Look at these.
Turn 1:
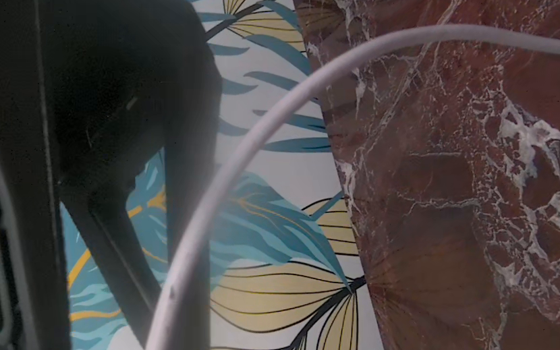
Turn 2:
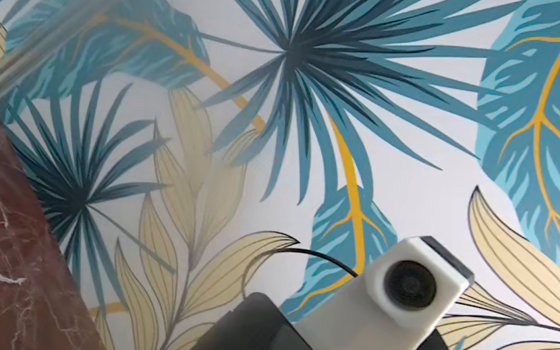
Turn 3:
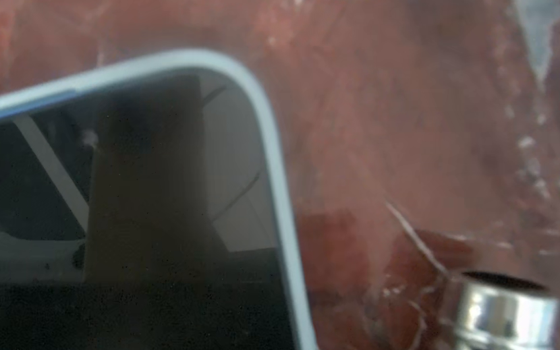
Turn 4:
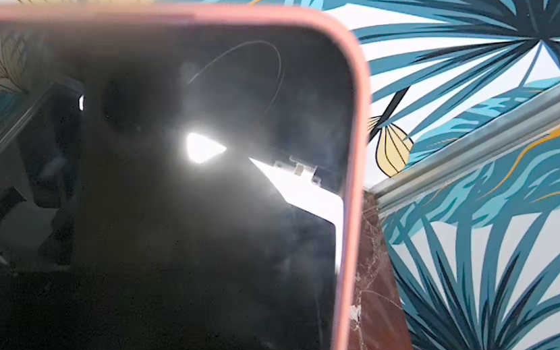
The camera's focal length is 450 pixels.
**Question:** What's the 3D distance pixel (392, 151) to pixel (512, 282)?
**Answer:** 218 millimetres

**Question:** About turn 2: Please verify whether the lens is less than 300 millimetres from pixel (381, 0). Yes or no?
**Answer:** no

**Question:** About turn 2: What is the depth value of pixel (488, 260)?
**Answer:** 719 millimetres

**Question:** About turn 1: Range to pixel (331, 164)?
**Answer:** 683 millimetres

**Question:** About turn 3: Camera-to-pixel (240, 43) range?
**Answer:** 84 millimetres

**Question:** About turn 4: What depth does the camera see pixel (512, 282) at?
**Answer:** 692 millimetres

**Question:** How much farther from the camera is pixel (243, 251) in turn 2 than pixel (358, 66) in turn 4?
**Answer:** 646 millimetres

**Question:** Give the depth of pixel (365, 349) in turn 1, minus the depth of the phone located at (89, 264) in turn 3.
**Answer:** 520 millimetres

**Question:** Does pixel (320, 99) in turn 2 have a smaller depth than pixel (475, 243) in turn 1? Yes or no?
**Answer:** no

